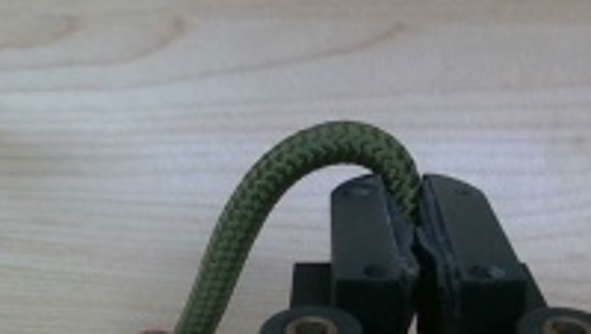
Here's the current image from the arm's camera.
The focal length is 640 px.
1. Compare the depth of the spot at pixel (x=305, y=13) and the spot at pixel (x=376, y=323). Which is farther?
The spot at pixel (x=305, y=13) is the farther one.
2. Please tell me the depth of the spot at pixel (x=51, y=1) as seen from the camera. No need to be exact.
Roughly 21 centimeters from the viewpoint.
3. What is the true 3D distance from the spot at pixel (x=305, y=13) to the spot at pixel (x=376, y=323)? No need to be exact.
About 13 centimeters, straight-line.
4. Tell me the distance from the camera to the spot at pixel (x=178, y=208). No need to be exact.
The depth is 19 centimeters.
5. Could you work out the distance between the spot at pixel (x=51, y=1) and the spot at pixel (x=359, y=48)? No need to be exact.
The distance is about 10 centimeters.
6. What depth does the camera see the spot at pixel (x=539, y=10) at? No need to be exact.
I'd say 19 centimeters.
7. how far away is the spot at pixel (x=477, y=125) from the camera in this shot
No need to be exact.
Around 18 centimeters.
